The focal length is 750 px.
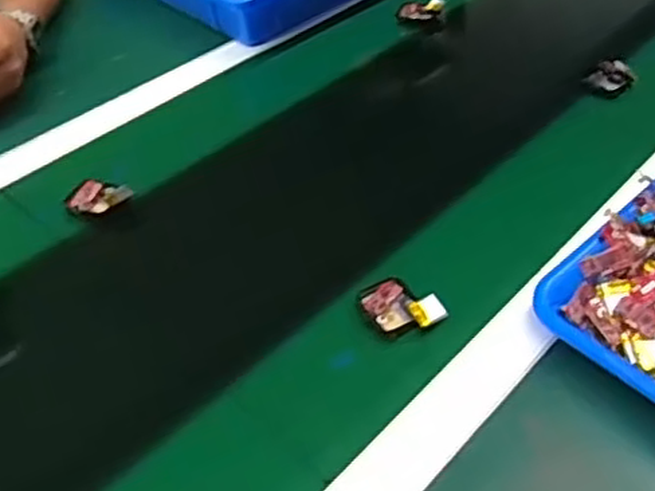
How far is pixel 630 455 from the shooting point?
1.440 ft

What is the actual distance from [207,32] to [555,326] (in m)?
0.533

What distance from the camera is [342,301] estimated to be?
1.756 feet

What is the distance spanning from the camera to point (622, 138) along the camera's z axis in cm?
64.2

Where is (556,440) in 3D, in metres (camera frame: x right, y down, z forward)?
(0.133, 0.112, 0.443)

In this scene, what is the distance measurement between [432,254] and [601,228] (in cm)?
12.6

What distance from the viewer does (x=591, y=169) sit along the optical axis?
0.614 metres

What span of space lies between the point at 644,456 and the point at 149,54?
633 mm

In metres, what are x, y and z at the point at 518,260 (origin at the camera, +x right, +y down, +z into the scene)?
(0.141, 0.011, 0.547)

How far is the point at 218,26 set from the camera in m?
0.802

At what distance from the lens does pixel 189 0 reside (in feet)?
2.673

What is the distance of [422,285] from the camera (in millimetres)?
553

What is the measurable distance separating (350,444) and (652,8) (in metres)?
1.265

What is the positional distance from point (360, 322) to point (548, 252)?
0.148 m

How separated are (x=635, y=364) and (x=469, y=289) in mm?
129

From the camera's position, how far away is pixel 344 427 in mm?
487

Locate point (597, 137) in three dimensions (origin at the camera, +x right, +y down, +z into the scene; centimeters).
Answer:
(24.4, -9.7, 65.4)

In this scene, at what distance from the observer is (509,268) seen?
0.546 meters
